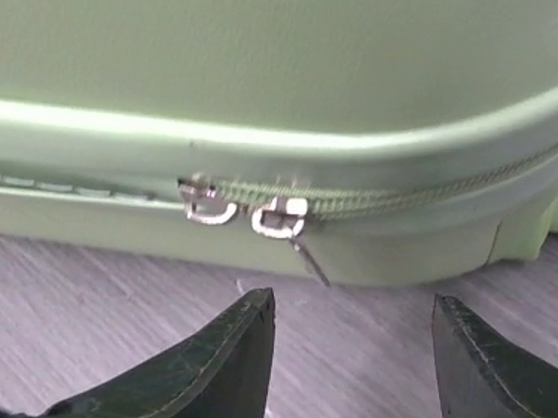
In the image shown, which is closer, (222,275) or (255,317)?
(255,317)

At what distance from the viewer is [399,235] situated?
133mm

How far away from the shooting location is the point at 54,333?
10.08 inches

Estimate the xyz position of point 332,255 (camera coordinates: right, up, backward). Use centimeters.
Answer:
(1.5, -1.3, -16.2)

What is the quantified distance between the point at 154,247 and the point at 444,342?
11.0 centimetres

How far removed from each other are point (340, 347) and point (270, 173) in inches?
5.06

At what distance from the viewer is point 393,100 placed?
94 millimetres

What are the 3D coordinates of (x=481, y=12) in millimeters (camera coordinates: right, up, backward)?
(29, 28, -81)

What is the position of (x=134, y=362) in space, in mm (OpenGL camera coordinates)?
(-57, -61, -242)

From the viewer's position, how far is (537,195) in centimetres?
13.6

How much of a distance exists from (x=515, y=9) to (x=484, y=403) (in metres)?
0.059

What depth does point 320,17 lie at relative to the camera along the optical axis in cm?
8.3

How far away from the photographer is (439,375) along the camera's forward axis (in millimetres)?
131

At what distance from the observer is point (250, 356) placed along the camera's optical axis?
121mm

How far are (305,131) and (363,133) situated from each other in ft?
0.034

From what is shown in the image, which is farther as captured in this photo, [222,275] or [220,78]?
[222,275]

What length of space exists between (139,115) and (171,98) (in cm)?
1.0

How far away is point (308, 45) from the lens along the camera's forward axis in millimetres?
87

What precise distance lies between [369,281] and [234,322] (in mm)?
64

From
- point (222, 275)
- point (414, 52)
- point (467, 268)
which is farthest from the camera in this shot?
point (222, 275)

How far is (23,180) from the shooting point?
0.151m

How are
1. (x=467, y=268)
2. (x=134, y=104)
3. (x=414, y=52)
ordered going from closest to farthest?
1. (x=414, y=52)
2. (x=134, y=104)
3. (x=467, y=268)

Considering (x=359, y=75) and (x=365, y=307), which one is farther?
(x=365, y=307)
